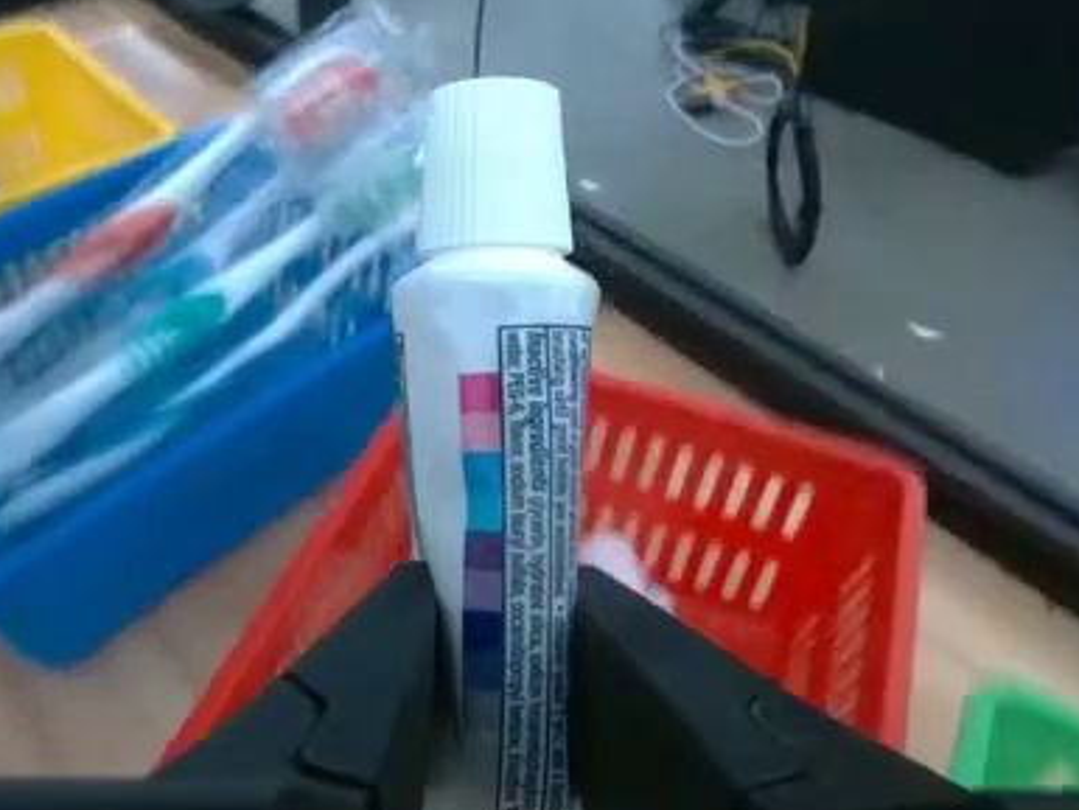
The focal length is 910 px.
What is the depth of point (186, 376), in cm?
24.1
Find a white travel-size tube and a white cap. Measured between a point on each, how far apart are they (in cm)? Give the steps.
White travel-size tube: pixel (494, 306), depth: about 9.2 cm
White cap: pixel (494, 155), depth: about 9.6 cm
Offset in the image plane: about 1.7 cm
Depth offset = 9.6 - 9.2 = 0.4 cm
Straight-line distance = sqrt(offset in the image plane^2 + depth offset^2) = sqrt(1.7^2 + 0.4^2) = 1.7 cm
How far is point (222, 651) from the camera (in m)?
0.23
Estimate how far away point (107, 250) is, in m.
0.24
